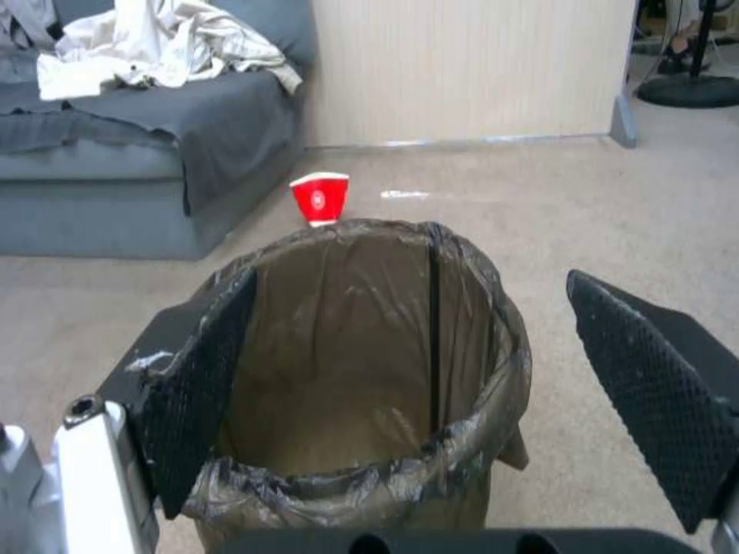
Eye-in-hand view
What's the distance from my viewpoint to the can @ [362, 338]? Don't guess: give "not visible" if it isn't shown.
39.7 cm or so.

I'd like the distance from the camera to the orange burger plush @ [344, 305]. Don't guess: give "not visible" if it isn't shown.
not visible

